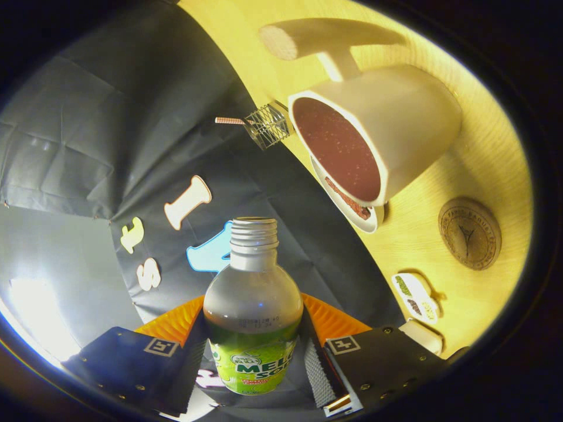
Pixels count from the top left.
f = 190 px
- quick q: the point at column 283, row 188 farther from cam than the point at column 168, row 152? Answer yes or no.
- no
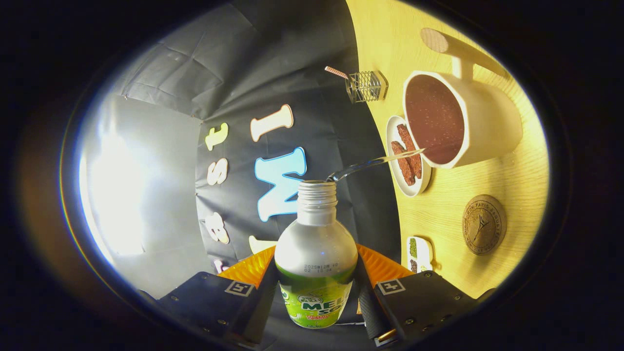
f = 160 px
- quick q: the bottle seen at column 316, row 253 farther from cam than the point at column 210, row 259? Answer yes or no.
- no
